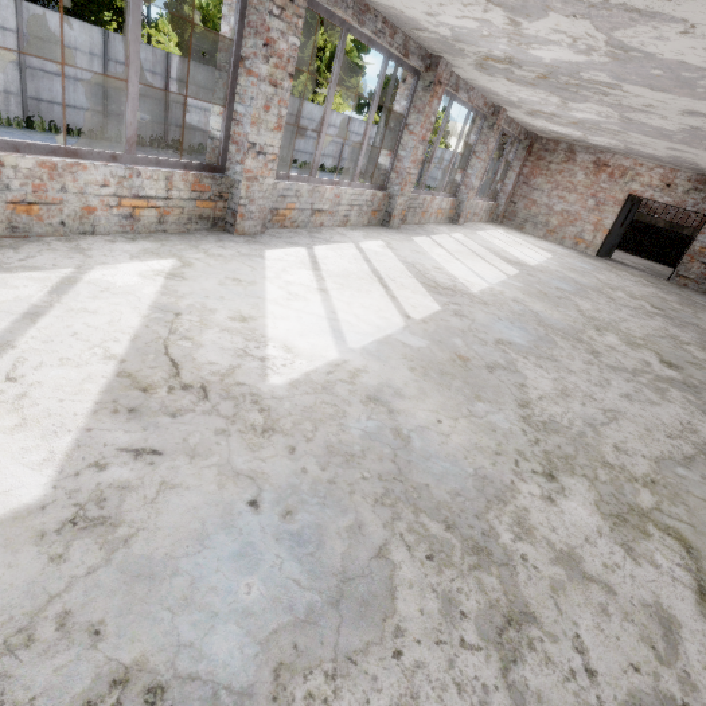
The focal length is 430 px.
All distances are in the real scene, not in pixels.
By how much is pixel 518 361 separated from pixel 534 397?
74 centimetres

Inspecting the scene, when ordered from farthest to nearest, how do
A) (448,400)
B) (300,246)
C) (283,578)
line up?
1. (300,246)
2. (448,400)
3. (283,578)

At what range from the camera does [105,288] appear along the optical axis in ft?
11.1

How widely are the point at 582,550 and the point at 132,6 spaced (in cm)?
547

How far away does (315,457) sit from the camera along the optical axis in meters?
2.36

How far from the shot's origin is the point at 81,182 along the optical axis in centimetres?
401

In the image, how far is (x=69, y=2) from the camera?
17.0 m

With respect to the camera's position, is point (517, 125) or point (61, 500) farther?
point (517, 125)

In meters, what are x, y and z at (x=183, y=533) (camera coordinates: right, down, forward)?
(-0.70, 0.74, 1.74)

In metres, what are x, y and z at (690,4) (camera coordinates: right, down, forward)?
(2.79, -2.89, 3.68)

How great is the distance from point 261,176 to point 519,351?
3894mm

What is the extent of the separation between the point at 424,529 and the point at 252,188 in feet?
16.0

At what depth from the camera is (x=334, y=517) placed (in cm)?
204

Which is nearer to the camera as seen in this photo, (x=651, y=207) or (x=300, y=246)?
(x=300, y=246)

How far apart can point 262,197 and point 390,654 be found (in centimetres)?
550

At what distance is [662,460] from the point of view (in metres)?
3.46

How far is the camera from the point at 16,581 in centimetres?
141

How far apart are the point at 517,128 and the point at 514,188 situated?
9.09 ft

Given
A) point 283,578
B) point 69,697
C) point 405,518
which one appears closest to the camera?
point 69,697

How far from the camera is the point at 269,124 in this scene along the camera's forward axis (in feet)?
17.5

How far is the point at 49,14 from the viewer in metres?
14.4

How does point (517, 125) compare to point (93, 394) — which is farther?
point (517, 125)

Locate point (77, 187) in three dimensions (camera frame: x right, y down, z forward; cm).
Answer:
(-263, -158, 400)
